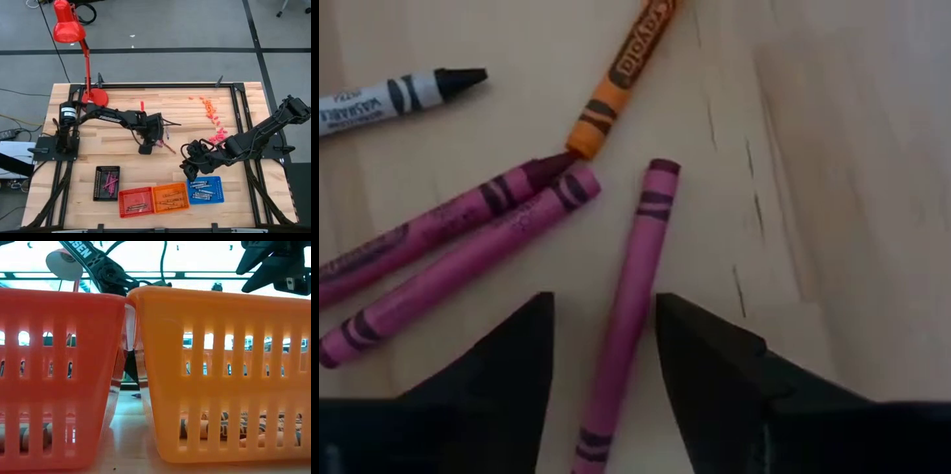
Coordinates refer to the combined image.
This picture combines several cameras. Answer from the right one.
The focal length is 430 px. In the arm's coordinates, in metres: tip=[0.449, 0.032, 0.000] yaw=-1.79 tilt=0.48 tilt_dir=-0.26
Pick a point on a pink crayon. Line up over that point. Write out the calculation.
Pink crayon: pixel (627, 290)
Going straight down, the gripper lands at: (614, 315)
Offset right in the picture: about 0.004 m
Offset up in the picture: about 0.007 m
Picture right, in the arm's axes = (cos(yaw), sin(yaw)) = (cos(-1.79), sin(-1.79)) = (-0.217, -0.976)
Picture up, in the arm's axes = (-sin(yaw), cos(yaw)) = (0.976, -0.217)
Move = offset right * picture right + offset up * picture up = 0.004 * (-0.217, -0.976) + 0.007 * (0.976, -0.217) = (0.006, -0.005) m
Target = tip + move = (0.449, 0.032) + (0.006, -0.005) = (0.455, 0.027) m
Length of the move = sqrt(0.006^2 + (-0.005)^2) = 0.008 m
Lined up to begin with (within 0.02 m)? 0.008 < 0.02, so yes
